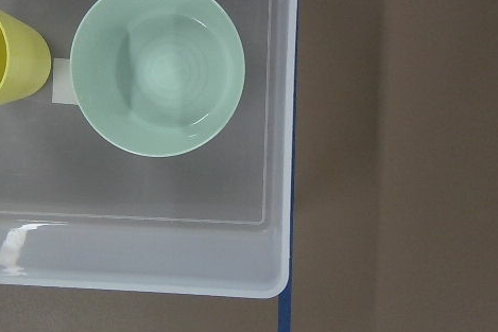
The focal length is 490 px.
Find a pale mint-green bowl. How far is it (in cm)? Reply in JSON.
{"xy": [158, 56], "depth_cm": 38.1}
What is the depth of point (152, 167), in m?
0.392
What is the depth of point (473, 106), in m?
0.371
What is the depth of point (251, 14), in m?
0.375
